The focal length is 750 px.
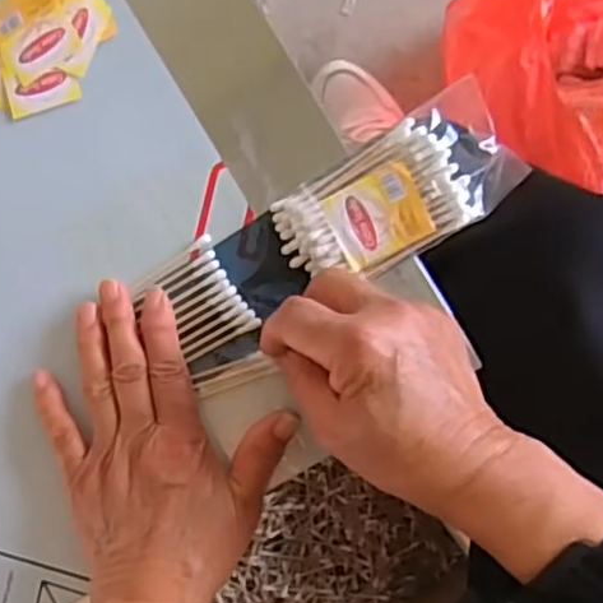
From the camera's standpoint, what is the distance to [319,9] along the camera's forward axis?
0.886m

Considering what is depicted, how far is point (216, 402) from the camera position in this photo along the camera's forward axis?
389 mm

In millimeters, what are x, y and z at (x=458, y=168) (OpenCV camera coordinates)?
(72, -61, 381)

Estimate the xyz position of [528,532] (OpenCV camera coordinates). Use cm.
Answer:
(8.8, 9.2, 30.2)

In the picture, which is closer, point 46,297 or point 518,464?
point 518,464

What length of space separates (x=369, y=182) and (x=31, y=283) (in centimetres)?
18.4

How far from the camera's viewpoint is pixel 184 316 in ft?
1.280

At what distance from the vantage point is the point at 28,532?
0.374 m

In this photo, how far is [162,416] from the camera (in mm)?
366

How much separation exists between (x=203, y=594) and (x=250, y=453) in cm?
7.3

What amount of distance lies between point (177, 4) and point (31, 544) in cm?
29.7

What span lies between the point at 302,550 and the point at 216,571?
0.455 m

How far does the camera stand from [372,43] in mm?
880

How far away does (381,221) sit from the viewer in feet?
1.248

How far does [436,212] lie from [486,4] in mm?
313

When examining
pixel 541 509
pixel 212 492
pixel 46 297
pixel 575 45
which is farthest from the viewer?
pixel 575 45

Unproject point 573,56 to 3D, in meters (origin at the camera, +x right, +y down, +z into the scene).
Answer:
(0.266, -0.241, 0.844)

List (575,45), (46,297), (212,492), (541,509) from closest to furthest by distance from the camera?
(541,509) → (212,492) → (46,297) → (575,45)

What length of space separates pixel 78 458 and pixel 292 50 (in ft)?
2.067

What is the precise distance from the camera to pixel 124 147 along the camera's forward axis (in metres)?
0.404

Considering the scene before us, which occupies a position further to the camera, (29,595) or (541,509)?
(29,595)

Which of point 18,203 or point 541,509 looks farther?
point 18,203

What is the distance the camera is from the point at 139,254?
1.302 ft
